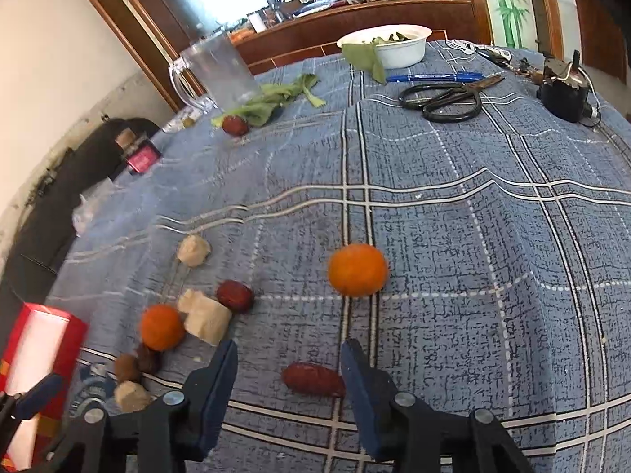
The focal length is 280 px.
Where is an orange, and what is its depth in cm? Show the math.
Position in the image: (357, 267)
Endpoints: (327, 270), (387, 270)
Span in the image = 387 - 327 = 60 px
True span ≈ 3.1 cm
Depth = focal length * true span / span in the image = 280 * 3.1 / 60 = 14.5 cm
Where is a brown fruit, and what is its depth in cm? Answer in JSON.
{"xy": [302, 377], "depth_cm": 12.8}
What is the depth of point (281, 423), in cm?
13.0
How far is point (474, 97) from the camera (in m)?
0.199
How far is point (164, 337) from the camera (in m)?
0.171
